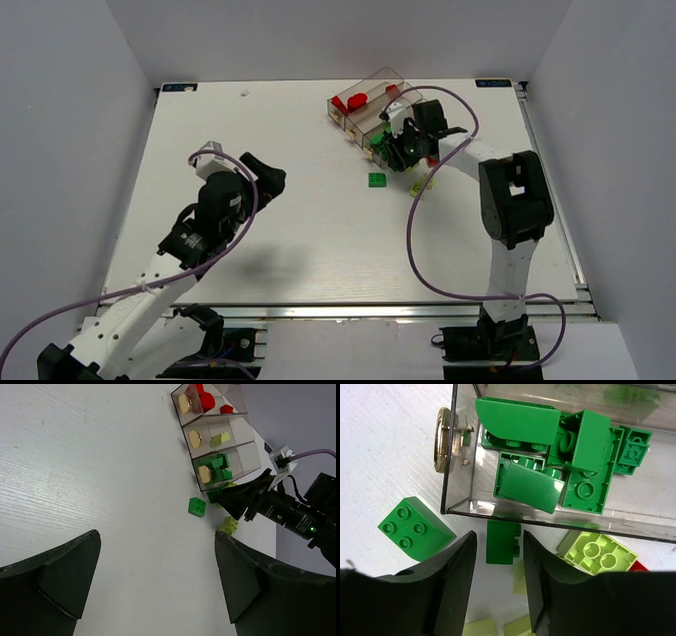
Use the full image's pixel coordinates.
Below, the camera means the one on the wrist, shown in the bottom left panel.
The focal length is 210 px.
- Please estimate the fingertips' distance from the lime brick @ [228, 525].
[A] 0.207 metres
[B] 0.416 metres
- B
